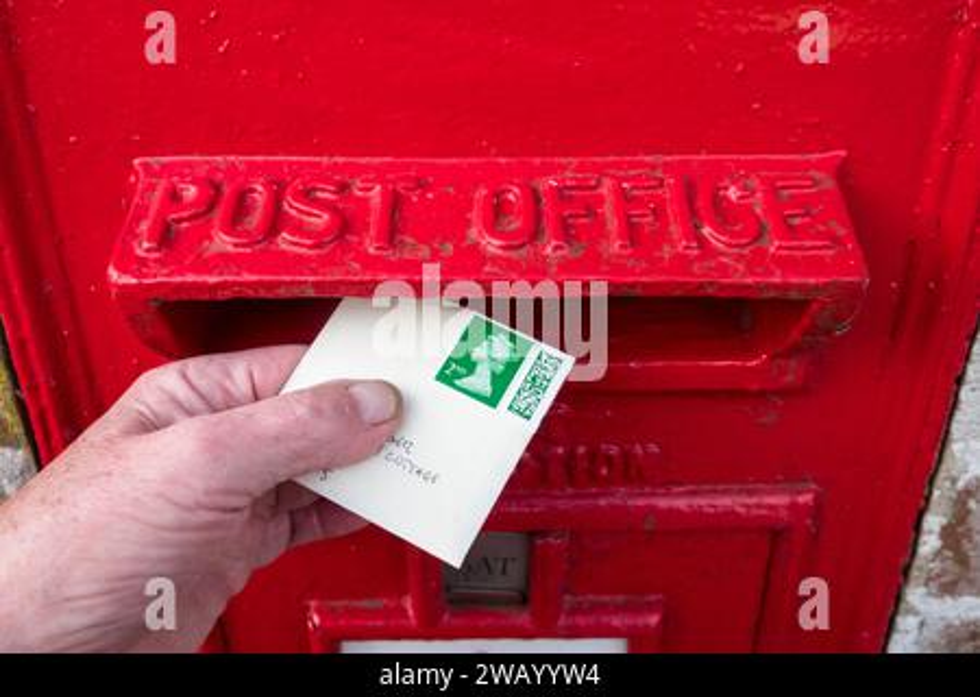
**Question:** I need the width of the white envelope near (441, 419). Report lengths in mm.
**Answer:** ~109 mm

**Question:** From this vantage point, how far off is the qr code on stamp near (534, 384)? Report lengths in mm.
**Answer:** ~566 mm

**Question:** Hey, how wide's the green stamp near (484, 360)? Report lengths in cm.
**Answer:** ~2.7 cm

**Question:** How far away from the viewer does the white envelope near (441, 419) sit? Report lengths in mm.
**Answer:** ~572 mm

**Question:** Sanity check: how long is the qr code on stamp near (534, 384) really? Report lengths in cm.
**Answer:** ~2.7 cm

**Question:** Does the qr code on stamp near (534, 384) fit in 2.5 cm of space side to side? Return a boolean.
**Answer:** True

